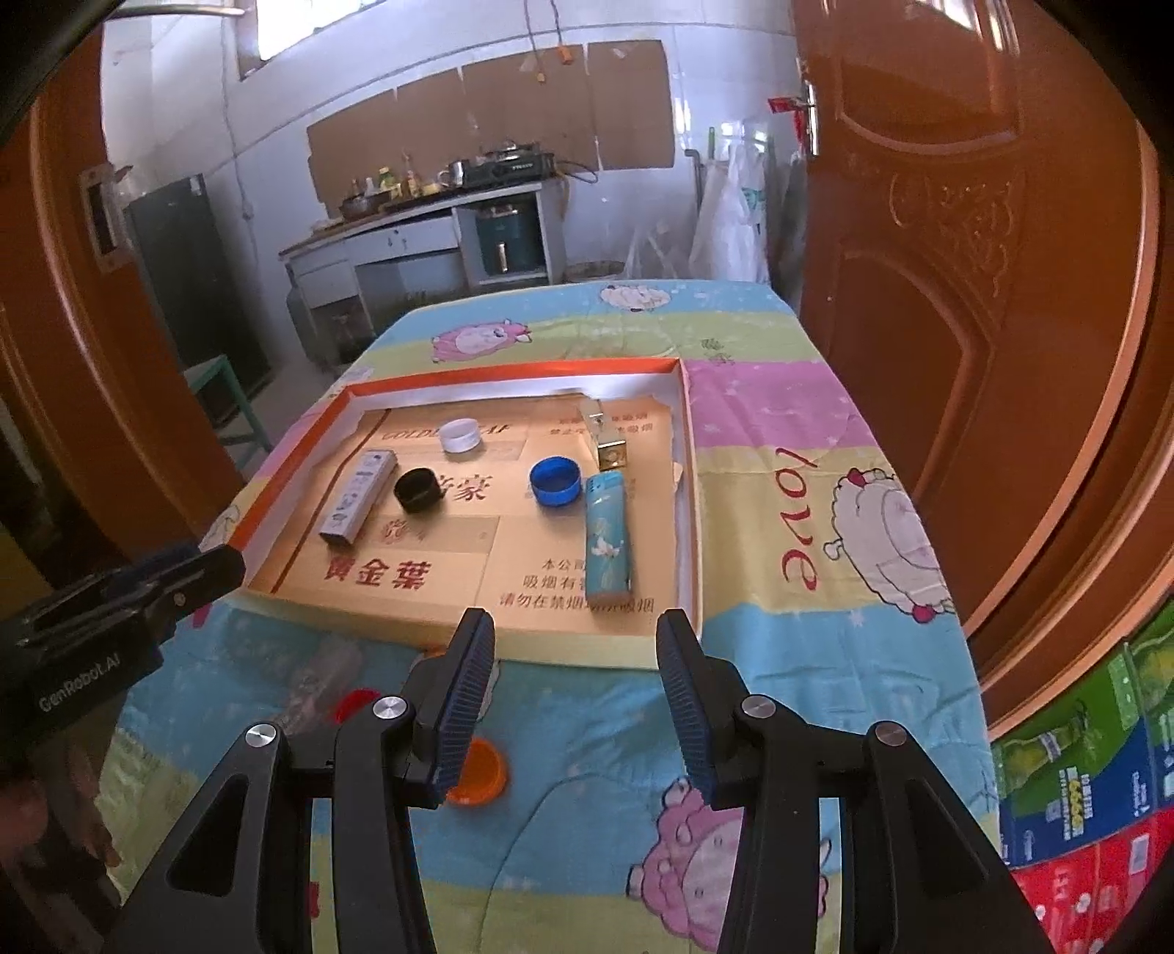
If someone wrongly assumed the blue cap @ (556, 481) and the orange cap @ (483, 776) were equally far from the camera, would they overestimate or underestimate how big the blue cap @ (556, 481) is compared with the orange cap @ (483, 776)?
underestimate

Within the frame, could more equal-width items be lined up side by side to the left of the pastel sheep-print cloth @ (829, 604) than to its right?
yes

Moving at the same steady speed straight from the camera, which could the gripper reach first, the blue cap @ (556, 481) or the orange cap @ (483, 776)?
the orange cap

